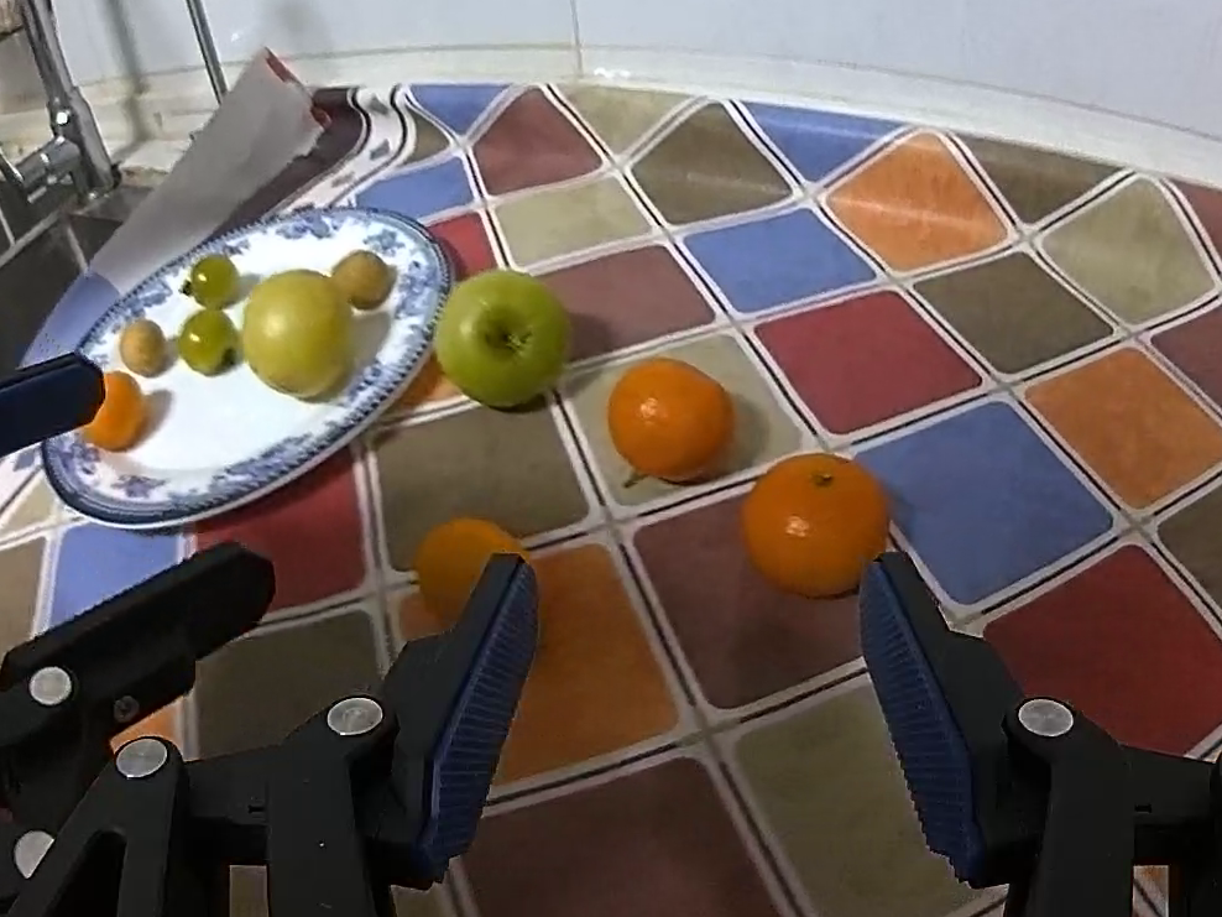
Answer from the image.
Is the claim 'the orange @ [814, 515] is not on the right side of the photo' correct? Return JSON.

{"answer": "no"}

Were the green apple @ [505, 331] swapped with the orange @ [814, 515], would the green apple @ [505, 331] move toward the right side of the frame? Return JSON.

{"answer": "yes"}

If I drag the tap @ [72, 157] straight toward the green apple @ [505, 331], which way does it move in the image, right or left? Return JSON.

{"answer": "right"}

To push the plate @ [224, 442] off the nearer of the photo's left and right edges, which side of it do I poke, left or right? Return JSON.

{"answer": "right"}

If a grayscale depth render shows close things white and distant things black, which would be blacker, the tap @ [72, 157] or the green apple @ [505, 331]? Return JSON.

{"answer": "the tap"}

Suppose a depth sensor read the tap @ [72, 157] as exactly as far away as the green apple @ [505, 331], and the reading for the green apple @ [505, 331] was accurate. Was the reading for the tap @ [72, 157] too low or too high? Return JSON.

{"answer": "too low"}

